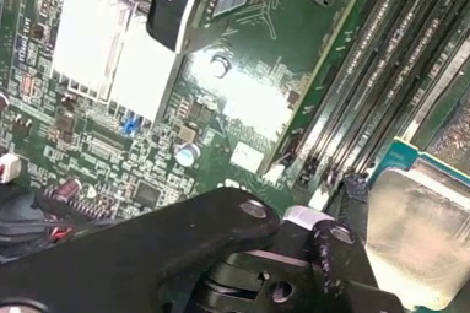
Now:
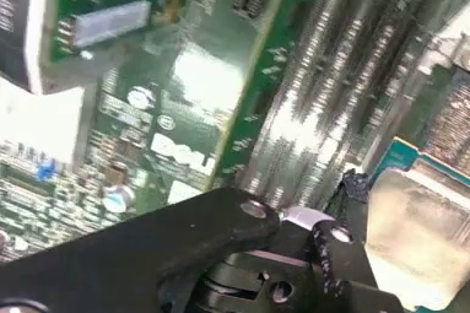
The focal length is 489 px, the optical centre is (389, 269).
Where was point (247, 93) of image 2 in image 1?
[321, 66]
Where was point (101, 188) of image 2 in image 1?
[172, 145]
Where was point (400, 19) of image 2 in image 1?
[446, 13]
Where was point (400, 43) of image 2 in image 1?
[445, 33]
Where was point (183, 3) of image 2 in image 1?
out of view
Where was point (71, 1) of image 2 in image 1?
out of view
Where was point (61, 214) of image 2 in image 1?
[133, 166]
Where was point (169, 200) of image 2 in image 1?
[231, 159]
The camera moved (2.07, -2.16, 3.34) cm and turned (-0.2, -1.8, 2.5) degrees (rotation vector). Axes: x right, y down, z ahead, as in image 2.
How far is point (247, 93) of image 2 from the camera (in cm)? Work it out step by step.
In image 1: (321, 66)
Lens distortion: small
Corrected for the turn = (321, 66) rotated by (0.2, 1.8, -2.5) degrees = (328, 68)
Shift in x = 328 − 247 = 81 px
Pixels from centre = 328 − 389 = -61 px
Depth = (focal length × move right − pixels from centre × move ahead) ÷ shift = (489 × 2.07 − (-61) × 3.34) ÷ 81 = (1012.23 − (-203.74)) ÷ 81 = 1215.97 ÷ 81 = 15.0 cm
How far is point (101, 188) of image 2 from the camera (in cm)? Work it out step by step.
In image 1: (172, 145)
Lens distortion: small
Corrected for the turn = (172, 145) rotated by (0.2, 1.8, -2.5) degrees = (185, 154)
Shift in x = 185 − 101 = 84 px
Pixels from centre = 185 − 389 = -204 px
Depth = (focal length × move right − pixels from centre × move ahead) ÷ shift = (489 × 2.07 − (-204) × 3.34) ÷ 84 = (1012.23 − (-681.36)) ÷ 84 = 1693.59 ÷ 84 = 20.2 cm
